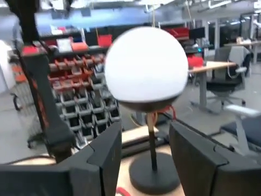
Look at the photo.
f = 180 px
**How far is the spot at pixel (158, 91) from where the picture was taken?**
About 14.2 inches.

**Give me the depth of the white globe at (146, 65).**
About 14.0 inches.

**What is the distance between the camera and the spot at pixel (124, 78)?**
About 14.4 inches.

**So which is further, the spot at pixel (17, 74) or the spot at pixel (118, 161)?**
The spot at pixel (17, 74).

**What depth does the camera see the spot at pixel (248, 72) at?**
About 113.5 inches.

